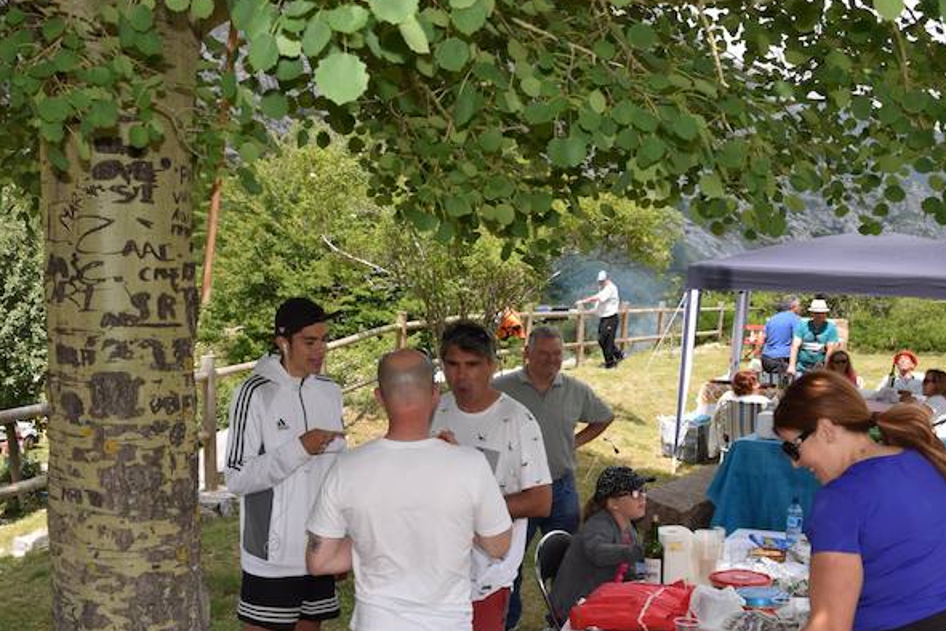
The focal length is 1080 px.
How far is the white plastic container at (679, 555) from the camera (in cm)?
446.5
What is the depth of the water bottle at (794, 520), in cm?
552.0
